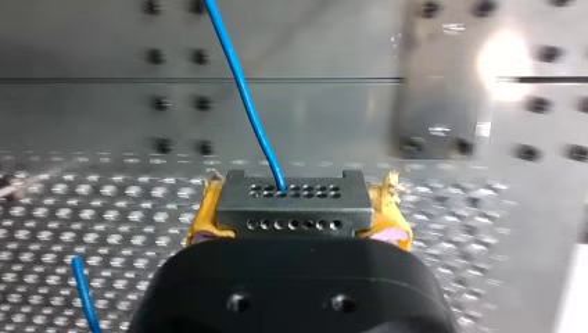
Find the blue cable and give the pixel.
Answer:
(243, 97)

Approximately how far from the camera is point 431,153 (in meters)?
0.268

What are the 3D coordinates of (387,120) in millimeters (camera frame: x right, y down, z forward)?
(62, -34, 270)

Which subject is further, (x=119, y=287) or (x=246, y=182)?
(x=119, y=287)

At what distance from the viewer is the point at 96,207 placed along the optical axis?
1.047 feet

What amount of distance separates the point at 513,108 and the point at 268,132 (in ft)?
0.511

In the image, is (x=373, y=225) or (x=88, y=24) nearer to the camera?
(x=373, y=225)

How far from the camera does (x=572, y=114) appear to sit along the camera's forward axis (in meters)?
0.254

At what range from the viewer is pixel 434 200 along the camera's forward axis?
28.2 cm

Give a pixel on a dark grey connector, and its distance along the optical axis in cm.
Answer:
(291, 201), 11.8 cm

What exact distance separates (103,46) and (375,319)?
277mm

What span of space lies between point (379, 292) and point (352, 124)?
0.208 meters

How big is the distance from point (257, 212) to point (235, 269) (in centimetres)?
3.7

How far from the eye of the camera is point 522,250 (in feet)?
0.933

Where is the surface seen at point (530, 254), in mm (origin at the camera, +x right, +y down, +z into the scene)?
(162, 56, 285)

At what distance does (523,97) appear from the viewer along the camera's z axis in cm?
25.4

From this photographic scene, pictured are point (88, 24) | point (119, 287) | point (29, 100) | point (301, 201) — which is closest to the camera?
point (301, 201)

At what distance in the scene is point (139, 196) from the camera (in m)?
0.311

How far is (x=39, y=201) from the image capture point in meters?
0.324
